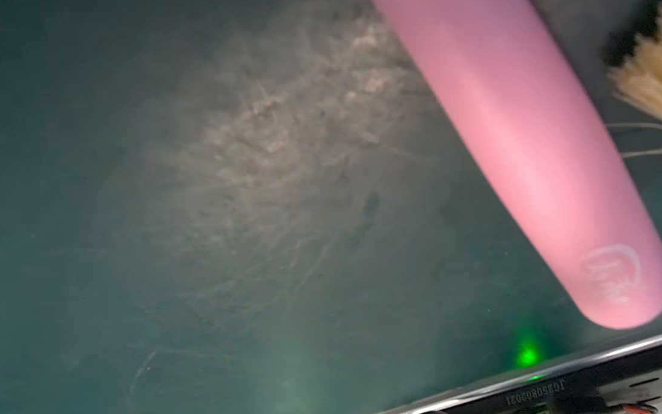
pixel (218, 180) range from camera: 10 centimetres
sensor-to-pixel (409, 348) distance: 17 centimetres
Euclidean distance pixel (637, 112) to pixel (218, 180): 10 centimetres
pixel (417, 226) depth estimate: 11 centimetres
